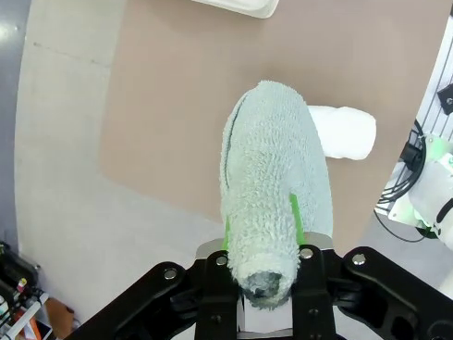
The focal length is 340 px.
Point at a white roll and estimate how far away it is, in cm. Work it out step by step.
Location: (347, 130)
Opposite edges: (341, 157), (343, 107)
Span in the image = √((343 − 341)² + (157 − 107)²) = 50 px
Physical span ≈ 8.5 cm
Distance from the camera = focal length × physical span / span in the image = 340 × 8.5 / 50 = 57.8 cm
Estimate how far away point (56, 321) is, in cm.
225.6
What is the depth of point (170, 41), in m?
0.61
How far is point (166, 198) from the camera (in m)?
0.70
